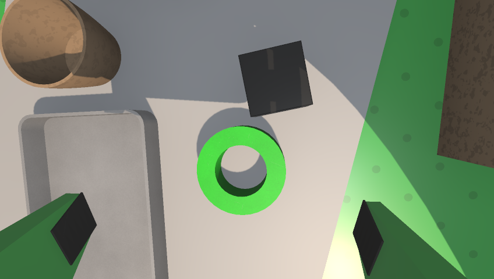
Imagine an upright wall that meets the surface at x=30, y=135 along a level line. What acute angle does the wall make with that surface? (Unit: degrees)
0
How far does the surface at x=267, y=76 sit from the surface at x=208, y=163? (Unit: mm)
63
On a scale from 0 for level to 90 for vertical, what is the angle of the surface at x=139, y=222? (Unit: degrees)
0
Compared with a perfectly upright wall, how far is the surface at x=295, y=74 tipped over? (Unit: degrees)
90
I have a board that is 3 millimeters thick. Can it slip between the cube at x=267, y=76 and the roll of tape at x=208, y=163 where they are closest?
yep
